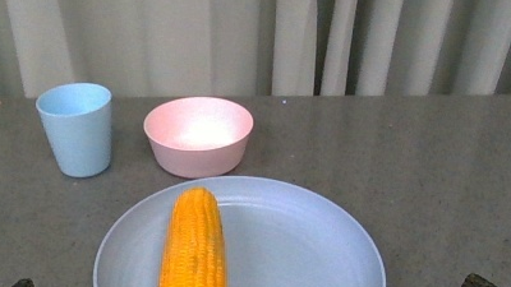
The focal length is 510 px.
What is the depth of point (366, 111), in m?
0.666
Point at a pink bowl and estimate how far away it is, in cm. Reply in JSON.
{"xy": [197, 133], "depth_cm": 59.9}
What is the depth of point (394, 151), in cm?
58.3
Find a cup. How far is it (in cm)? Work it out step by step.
Pixel: (90, 144)
Edge pixels: (74, 83), (74, 176)
Apparent size = 176 − 83 = 93 px
Real size ≈ 10.1 cm
Depth = focal length × real size ÷ apparent size = 510 × 10.1 ÷ 93 = 55.4 cm
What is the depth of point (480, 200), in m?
0.504
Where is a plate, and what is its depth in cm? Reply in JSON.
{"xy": [304, 265], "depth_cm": 42.2}
